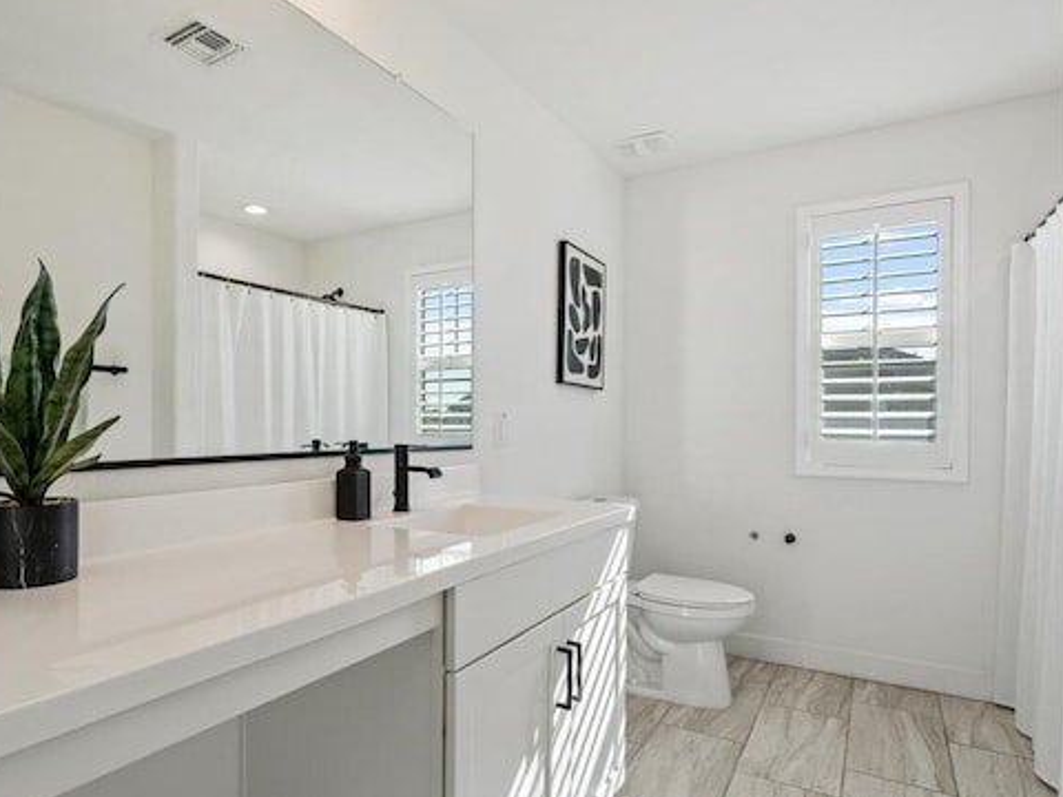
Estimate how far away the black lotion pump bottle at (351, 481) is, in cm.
149.7
